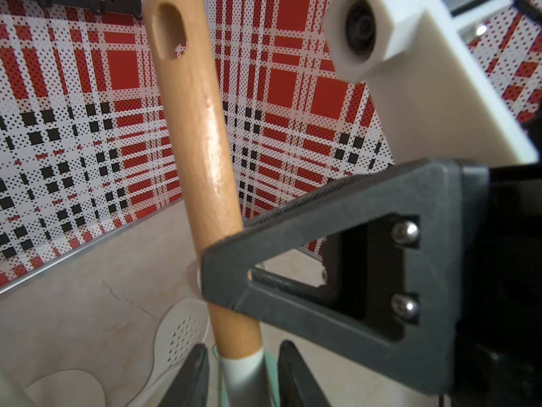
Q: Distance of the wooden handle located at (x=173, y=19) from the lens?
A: 74 mm
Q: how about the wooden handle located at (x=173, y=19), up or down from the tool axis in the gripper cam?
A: up
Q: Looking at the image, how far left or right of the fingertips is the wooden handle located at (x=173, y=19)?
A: left: 21 mm
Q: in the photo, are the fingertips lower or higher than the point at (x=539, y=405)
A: higher
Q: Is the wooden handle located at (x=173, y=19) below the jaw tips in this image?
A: no
